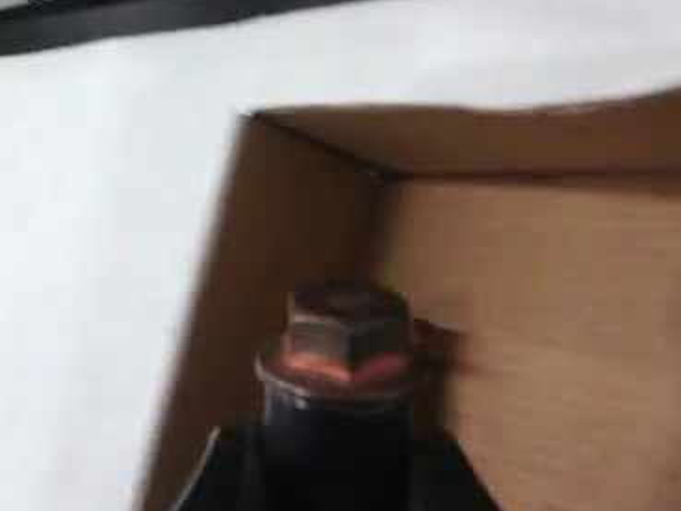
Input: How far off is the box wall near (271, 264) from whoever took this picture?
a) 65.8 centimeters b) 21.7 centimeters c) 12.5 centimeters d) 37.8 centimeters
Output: b
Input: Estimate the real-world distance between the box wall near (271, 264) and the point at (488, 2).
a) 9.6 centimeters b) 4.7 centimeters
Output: a
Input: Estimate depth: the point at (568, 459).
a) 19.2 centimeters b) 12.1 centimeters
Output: a
